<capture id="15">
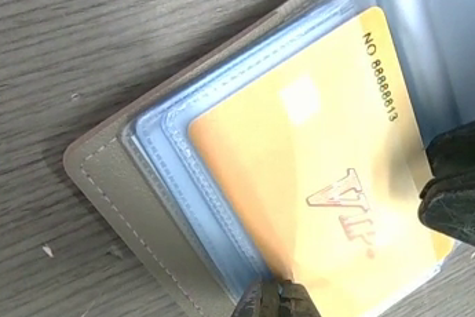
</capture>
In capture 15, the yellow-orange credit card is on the right.
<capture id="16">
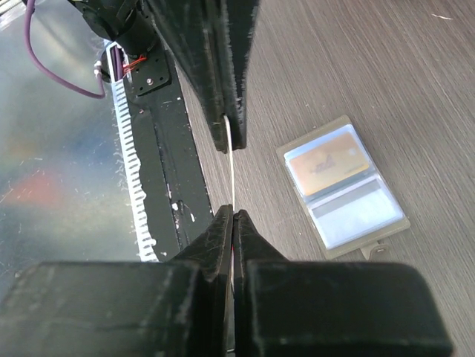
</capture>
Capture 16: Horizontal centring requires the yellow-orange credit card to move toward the left.
